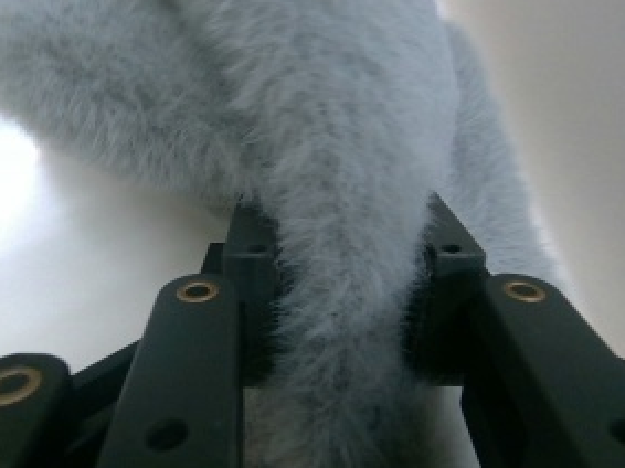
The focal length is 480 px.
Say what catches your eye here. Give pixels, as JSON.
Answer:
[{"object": "grey fluffy hat", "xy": [277, 96]}]

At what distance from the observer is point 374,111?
8.6cm

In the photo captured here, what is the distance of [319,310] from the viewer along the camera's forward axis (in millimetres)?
82

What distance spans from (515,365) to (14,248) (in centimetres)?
12.9

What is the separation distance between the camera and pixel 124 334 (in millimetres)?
136

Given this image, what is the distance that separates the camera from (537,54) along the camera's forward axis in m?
0.204

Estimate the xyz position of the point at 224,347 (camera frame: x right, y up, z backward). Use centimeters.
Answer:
(-1.2, -1.5, -6.4)

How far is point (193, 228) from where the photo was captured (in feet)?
0.472

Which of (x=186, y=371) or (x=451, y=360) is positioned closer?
(x=186, y=371)

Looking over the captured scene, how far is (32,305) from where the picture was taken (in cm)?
12.8

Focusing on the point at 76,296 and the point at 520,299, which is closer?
the point at 520,299

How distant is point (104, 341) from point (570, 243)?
0.173 m

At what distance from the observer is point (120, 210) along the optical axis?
0.142 metres

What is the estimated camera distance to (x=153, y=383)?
5.7 cm

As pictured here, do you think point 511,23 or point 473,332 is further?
point 511,23

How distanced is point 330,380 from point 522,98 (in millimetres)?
165

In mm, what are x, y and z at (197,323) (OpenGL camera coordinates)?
(-17, -13, -69)

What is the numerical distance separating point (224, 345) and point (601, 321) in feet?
0.584
